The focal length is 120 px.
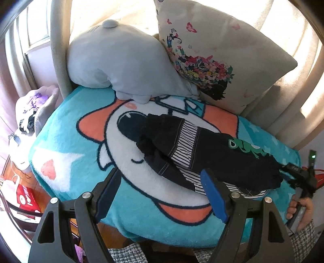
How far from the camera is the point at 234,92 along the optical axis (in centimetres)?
28.1

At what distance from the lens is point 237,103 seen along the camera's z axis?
0.324m

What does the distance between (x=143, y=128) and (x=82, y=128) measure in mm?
160

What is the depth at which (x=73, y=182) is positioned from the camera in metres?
0.199

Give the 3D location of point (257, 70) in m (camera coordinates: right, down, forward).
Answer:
(0.220, -0.150, 0.190)

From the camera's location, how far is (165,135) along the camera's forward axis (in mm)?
251

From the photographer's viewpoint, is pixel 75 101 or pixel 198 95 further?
pixel 198 95

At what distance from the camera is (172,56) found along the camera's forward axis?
28.2cm

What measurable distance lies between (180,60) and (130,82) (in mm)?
143

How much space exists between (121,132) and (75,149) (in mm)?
119

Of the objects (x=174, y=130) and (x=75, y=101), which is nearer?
(x=174, y=130)

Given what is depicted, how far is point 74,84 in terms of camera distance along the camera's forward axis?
0.351 metres

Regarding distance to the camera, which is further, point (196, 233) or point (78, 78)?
point (78, 78)

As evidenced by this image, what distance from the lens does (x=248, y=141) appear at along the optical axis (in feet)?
1.093

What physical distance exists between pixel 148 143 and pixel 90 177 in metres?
0.140

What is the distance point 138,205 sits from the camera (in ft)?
0.668

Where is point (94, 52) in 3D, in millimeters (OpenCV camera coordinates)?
(-176, -222, 240)
